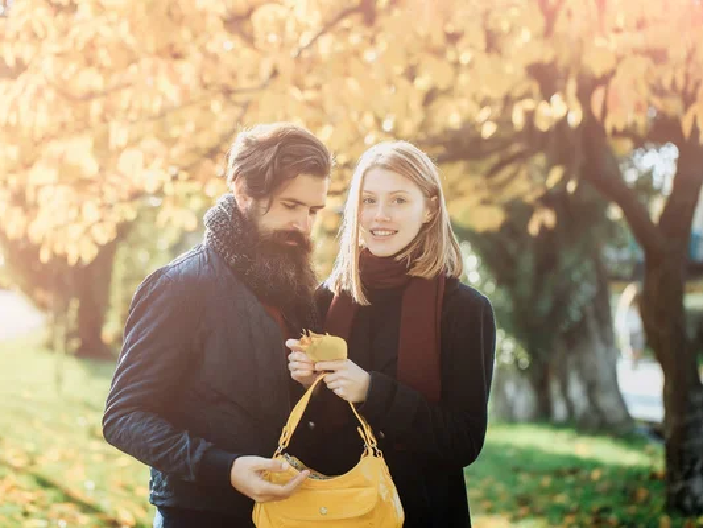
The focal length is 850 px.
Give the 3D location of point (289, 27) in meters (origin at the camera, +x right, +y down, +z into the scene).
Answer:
(-0.37, -1.39, 4.98)

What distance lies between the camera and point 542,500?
24.1 feet

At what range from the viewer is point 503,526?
21.4 feet

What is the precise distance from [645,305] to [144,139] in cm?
393

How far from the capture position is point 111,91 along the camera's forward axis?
4967 millimetres

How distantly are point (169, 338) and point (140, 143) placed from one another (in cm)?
310

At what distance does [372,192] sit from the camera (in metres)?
2.54

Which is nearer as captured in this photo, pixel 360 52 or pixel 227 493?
pixel 227 493

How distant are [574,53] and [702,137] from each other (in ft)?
3.13

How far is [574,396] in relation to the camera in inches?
431

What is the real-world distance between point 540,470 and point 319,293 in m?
6.45

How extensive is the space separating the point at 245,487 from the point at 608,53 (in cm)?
348

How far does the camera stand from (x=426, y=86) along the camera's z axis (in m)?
6.12

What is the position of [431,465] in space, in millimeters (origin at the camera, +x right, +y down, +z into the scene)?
(236, 590, 2483)

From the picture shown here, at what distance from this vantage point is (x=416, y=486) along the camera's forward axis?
2462 millimetres

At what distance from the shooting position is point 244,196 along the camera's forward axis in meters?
2.42

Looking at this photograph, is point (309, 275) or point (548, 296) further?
point (548, 296)

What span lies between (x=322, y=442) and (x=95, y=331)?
1442cm

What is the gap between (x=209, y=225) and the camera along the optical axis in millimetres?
2434

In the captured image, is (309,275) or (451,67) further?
(451,67)

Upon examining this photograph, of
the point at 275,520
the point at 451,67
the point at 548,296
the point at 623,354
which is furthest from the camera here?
the point at 623,354

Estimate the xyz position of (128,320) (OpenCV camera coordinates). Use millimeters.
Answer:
(-608, 153, 2304)

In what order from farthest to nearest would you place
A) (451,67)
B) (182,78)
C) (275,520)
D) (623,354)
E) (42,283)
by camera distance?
(623,354) > (42,283) > (451,67) > (182,78) > (275,520)
